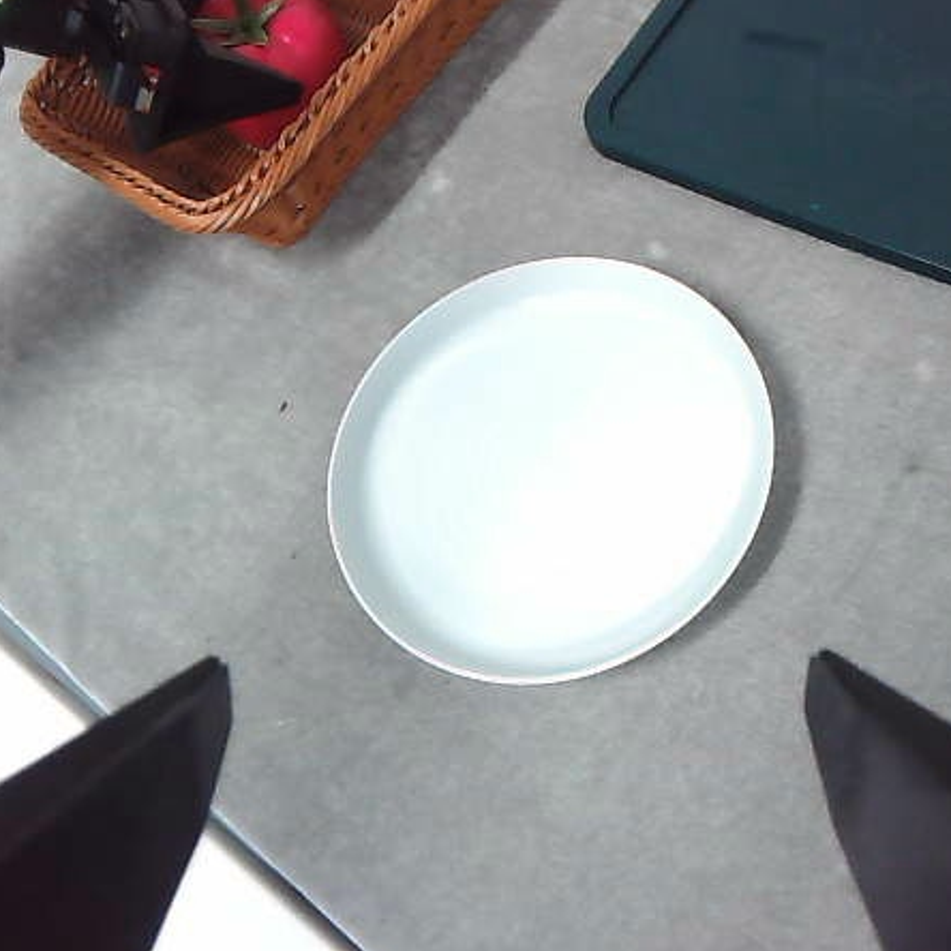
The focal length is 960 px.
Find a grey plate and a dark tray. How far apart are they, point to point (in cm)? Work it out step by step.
Grey plate: at (551, 468), depth ~ 40.0 cm
Dark tray: at (887, 125), depth ~ 41.7 cm
Difference across the image ~ 20.7 cm
Depth difference = 41.7 - 40.0 = 1.7 cm
Total distance = sqrt(difference across the image**2 + depth difference**2) = sqrt(20.7**2 + 1.7**2) = 20.8 cm
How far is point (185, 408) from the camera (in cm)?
47.8
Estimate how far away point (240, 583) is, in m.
0.43
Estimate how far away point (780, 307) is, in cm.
40.2
